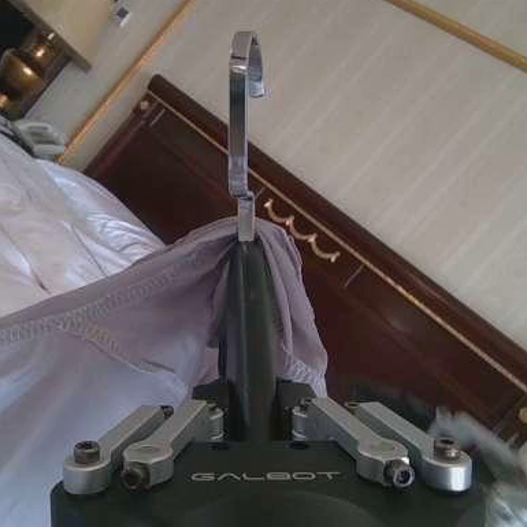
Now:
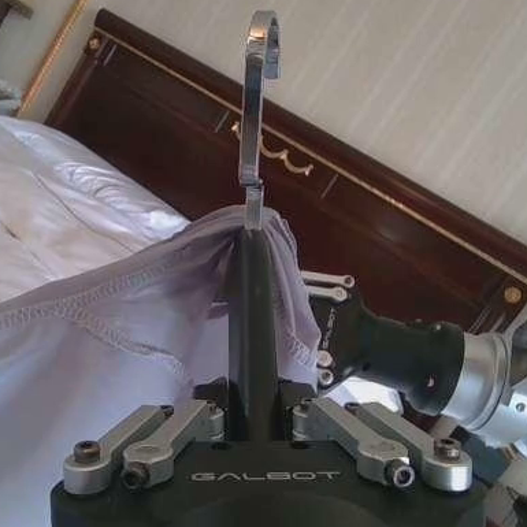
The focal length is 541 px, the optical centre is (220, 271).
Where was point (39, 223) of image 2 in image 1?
[70, 279]
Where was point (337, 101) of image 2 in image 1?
[371, 195]
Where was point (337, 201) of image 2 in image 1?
[359, 292]
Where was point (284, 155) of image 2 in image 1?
[312, 238]
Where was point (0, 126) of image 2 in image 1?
[43, 171]
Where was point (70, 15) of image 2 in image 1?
[125, 76]
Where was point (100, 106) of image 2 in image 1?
[140, 164]
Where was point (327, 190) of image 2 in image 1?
[350, 280]
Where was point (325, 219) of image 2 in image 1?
[344, 308]
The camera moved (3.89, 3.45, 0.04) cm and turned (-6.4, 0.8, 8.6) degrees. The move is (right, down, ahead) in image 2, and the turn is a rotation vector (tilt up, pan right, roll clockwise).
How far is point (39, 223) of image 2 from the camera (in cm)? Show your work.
Same point in image 1: (70, 279)
Lens distortion: small
Without the rotation = (70, 279) rotated by (6.4, -0.8, -8.6) degrees = (60, 242)
Disparity in x = 60 - 39 = 21 px
Pixels from centre = 60 - 220 = -160 px
Depth = (focal length * move right - pixels from centre * move ahead) / disparity = (541 * 3.89 - (-160) * 0.04) / 21 = (2104.49 - (-6.4)) / 21 = 2110.89 / 21 = 100.5 cm
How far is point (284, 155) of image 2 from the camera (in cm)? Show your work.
Same point in image 1: (312, 238)
Lens distortion: small
Without the rotation = (312, 238) rotated by (6.4, -0.8, -8.6) degrees = (295, 164)
Disparity in x = 295 - 284 = 11 px
Pixels from centre = 295 - 220 = 75 px
Depth = (focal length * move right - pixels from centre * move ahead) / disparity = (541 * 3.89 - 75 * 0.04) / 11 = (2104.49 - 3) / 11 = 2101.49 / 11 = 191.0 cm
